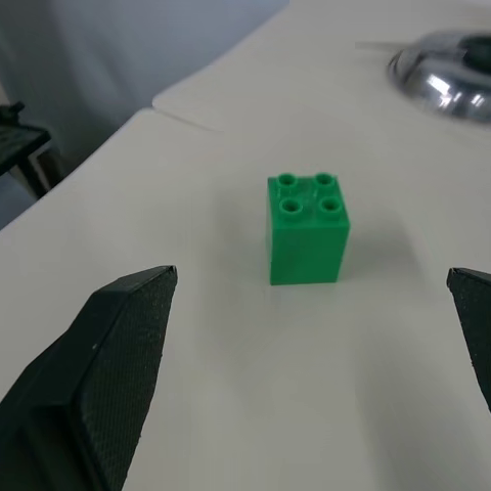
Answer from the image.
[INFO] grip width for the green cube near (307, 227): 3.1 centimeters
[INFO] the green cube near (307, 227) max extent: 4.8 centimeters
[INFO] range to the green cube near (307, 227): 16.0 centimeters
